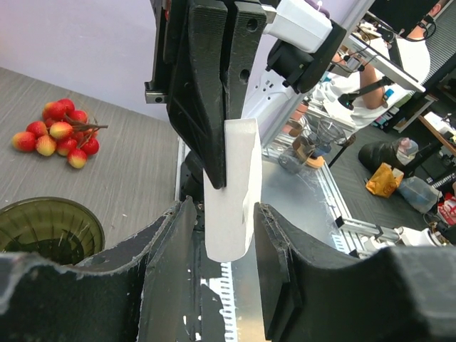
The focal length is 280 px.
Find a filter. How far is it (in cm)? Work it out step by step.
Pixel: (231, 192)
Edges: (232, 120), (232, 261)
Size in the image = 261 - 120 = 141 px
Physical size ~ 10.4 cm
Distance = focal length * physical size / size in the image = 280 * 10.4 / 141 = 20.7 cm
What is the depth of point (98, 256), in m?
0.076
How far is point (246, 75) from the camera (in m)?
0.198
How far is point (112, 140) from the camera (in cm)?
67.6
